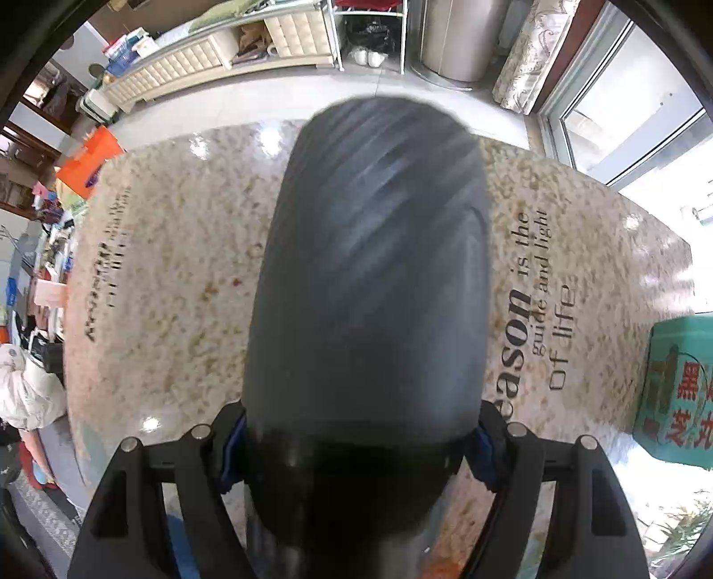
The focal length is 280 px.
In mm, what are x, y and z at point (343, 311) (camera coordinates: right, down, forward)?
(-4, 3, 79)

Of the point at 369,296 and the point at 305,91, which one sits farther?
the point at 305,91

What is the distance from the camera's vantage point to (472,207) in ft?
0.28

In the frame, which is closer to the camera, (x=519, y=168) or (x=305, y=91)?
(x=519, y=168)

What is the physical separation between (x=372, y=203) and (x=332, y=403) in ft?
0.20

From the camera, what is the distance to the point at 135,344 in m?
0.19

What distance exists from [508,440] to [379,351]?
54 millimetres

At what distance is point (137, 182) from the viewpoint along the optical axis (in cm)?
20.1

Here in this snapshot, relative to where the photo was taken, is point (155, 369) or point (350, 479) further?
point (155, 369)

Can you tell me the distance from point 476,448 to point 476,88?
57.06 inches

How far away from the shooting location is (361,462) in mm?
66

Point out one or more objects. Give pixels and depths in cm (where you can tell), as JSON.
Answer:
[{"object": "dark grey ribbed cup", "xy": [370, 285], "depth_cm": 7.9}, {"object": "green box", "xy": [678, 392]}]

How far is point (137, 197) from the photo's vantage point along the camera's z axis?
0.20 meters

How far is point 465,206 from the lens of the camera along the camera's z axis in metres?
0.08

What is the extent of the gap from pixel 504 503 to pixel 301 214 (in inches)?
4.16

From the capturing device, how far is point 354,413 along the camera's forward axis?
0.07 metres

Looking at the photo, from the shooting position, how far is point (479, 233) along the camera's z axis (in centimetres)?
8.6

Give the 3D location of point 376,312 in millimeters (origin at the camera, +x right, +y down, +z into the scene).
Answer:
(5, 3, 78)
